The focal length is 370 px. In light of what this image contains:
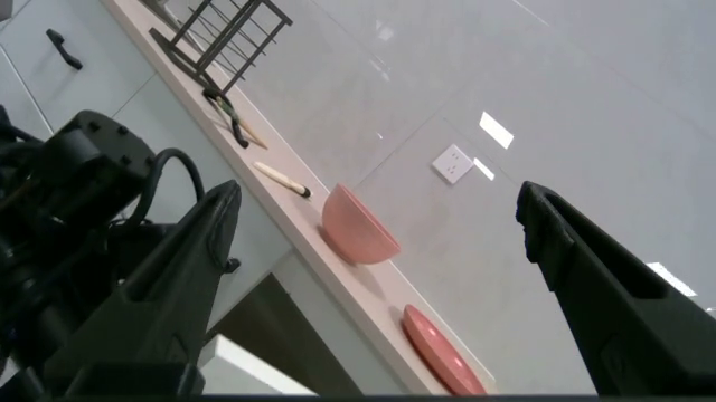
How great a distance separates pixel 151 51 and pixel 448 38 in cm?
83.0

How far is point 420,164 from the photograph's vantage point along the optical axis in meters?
1.063

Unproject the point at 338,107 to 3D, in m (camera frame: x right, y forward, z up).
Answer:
(-0.052, 1.168, 0.301)

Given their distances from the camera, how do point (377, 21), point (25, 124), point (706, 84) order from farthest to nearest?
1. point (377, 21)
2. point (706, 84)
3. point (25, 124)

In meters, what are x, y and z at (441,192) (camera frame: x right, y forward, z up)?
(0.244, 1.033, 0.026)

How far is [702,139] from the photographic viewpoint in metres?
0.875

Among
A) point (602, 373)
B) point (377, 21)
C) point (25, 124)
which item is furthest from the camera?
point (377, 21)

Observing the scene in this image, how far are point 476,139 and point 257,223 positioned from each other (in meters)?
0.740

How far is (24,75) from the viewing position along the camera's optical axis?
0.710 metres

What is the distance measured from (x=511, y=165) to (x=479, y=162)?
85 mm

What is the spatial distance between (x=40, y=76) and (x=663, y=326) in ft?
3.103

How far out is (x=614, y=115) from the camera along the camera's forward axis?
0.935m

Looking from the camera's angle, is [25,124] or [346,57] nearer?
[25,124]

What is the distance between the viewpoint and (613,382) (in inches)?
3.08

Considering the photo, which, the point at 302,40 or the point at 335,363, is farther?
the point at 302,40

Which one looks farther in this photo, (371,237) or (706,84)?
(706,84)

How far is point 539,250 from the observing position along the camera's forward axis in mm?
109

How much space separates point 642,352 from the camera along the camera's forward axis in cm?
6.9

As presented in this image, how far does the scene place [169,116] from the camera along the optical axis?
57.9cm

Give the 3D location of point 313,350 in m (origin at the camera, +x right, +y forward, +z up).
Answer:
(-0.050, 0.452, -0.183)

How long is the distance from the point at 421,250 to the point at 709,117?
0.769 m

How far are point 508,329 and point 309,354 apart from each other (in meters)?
0.668

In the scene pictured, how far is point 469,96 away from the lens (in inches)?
41.48
